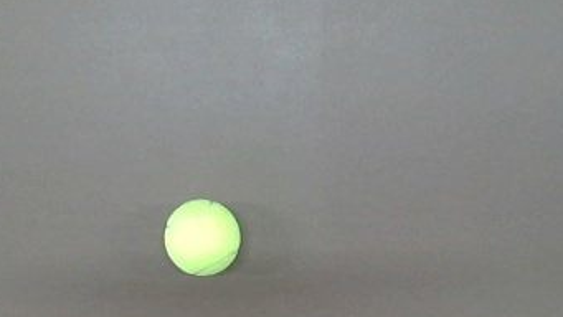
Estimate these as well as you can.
Planning a pinch grasp: is the yellow-green tennis ball narrower than the 2 inches finger gap? Write 1 for yes and 0 for no.
0
